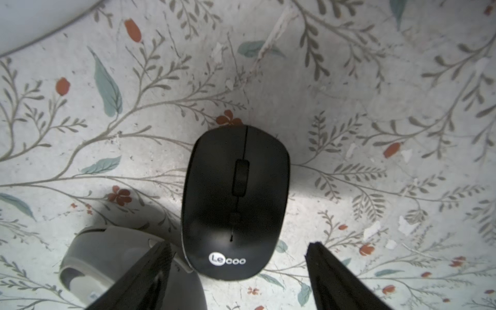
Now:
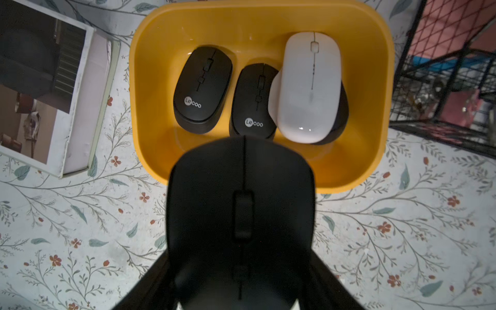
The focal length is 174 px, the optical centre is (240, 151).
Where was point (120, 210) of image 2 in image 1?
out of view
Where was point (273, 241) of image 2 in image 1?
moved
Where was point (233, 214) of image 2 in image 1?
moved
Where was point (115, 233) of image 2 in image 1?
out of view
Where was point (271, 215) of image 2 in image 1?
moved
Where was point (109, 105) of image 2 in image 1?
out of view
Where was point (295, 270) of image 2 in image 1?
moved
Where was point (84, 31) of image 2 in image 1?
out of view
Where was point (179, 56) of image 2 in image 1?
out of view
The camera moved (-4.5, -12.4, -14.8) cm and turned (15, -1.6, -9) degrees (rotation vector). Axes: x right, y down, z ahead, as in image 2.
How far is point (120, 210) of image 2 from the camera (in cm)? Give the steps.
Same point in image 1: out of view, so can't triangulate
Depth ≈ 25.7 cm
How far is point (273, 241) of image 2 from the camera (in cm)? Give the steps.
Same point in image 1: it moved, so can't triangulate
Depth ≈ 6.3 cm
